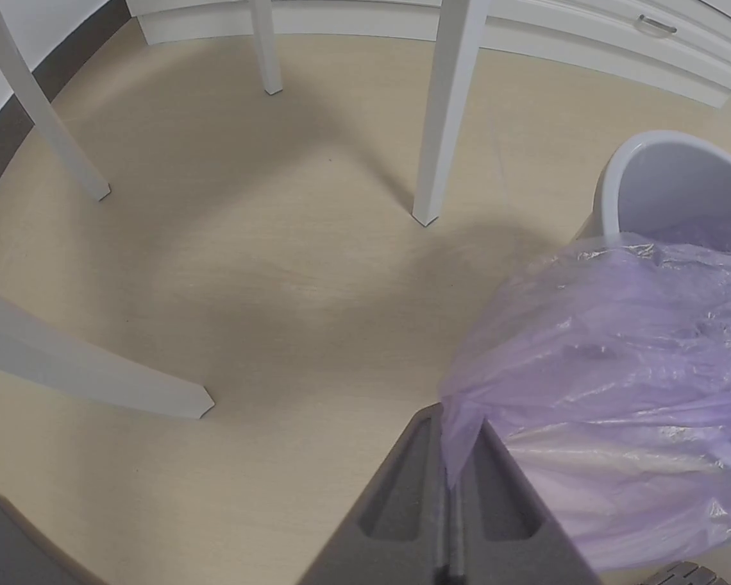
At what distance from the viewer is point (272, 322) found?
0.369 metres

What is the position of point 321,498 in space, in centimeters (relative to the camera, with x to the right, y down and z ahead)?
(-4.9, 19.6, 30.1)

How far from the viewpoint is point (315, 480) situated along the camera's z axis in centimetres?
30.7

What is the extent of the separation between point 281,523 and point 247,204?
1.196ft

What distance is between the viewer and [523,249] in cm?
38.7

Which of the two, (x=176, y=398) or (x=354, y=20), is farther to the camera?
(x=354, y=20)

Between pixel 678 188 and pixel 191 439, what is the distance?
19.47 inches

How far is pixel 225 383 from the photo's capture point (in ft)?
1.137

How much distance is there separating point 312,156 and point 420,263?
8.93 inches

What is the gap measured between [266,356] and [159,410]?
0.395ft

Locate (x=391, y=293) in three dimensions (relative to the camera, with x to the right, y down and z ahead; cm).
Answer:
(2.8, 0.1, 37.4)

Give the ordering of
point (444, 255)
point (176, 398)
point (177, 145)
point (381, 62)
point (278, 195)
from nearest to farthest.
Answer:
1. point (176, 398)
2. point (444, 255)
3. point (278, 195)
4. point (177, 145)
5. point (381, 62)

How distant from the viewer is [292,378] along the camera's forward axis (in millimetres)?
346

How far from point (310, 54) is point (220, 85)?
0.618 ft

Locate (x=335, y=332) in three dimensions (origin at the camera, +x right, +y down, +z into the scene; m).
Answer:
(-0.032, 0.042, 0.361)

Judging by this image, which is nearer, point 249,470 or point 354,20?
point 249,470

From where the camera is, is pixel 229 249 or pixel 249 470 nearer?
pixel 249 470

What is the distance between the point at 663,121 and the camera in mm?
488

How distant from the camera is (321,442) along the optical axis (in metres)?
0.321

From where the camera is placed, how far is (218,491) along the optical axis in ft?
1.006

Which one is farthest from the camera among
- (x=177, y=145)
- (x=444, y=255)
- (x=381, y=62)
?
(x=381, y=62)

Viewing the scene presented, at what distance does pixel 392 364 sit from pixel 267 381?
0.423 feet

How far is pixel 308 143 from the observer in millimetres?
470
